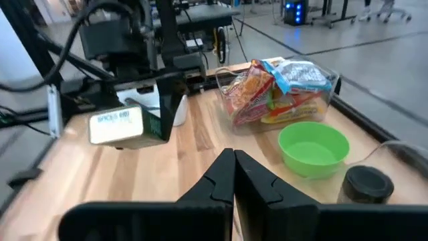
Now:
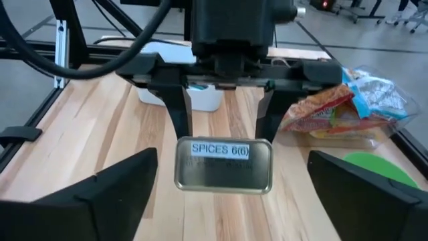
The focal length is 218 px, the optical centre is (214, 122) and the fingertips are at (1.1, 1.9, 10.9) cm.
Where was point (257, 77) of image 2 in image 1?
[153, 77]
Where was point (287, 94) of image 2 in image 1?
[166, 81]
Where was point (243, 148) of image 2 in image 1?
[125, 112]
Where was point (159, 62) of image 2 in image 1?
[88, 81]
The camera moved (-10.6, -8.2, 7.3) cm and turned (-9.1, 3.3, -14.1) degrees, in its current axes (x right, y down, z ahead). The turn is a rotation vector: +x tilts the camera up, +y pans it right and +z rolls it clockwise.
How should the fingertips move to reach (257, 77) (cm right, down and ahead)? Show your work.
Same point in image 1: (153, 77)
Lens distortion: small
Corrected for the turn = (153, 77) rotated by (9.1, -3.3, 14.1) degrees = (154, 22)
Parallax in x = 154 - 257 = -103 px
Pixels from centre = 154 - 214 = -60 px
Depth = (focal length * move right - pixels from centre * move ahead) / parallax = (218 * (-10.6) - (-60) * 7.3) / (-103) = (-2310.8 - (-438)) / (-103) = -1872.8 / (-103) = 18.2 cm
Right of the camera = (x - centre x) * depth / focal length = (257 - 214) * 18.2 / 218 = 3.6 cm
Down from the camera = (y - centre y) * depth / focal length = (77 - 122) * 18.2 / 218 = -3.8 cm
Offset = (right, down, depth) - fingertips = (3.6, -3.8, 18.2) - (1.1, 1.9, 10.9) = (2.5, -5.7, 7.3) cm
Would the fingertips close on that exact spot? no
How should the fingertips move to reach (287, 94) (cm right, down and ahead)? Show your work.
Same point in image 1: (166, 81)
Lens distortion: small
Corrected for the turn = (166, 81) rotated by (9.1, -3.3, 14.1) degrees = (167, 30)
Parallax in x = 167 - 287 = -120 px
Pixels from centre = 167 - 214 = -47 px
Depth = (focal length * move right - pixels from centre * move ahead) / parallax = (218 * (-10.6) - (-47) * 7.3) / (-120) = (-2310.8 - (-343.1)) / (-120) = -1967.7 / (-120) = 16.4 cm
Right of the camera = (x - centre x) * depth / focal length = (287 - 214) * 16.4 / 218 = 5.5 cm
Down from the camera = (y - centre y) * depth / focal length = (94 - 122) * 16.4 / 218 = -2.1 cm
Offset = (right, down, depth) - fingertips = (5.5, -2.1, 16.4) - (1.1, 1.9, 10.9) = (4.4, -4.0, 5.5) cm
Would the fingertips close on that exact spot? no
